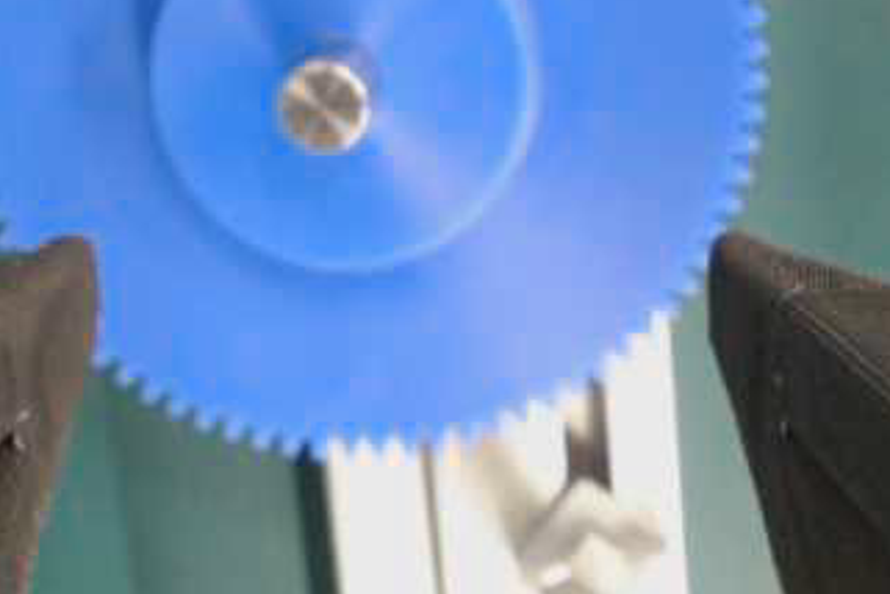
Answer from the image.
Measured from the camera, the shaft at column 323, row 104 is 24 centimetres away.
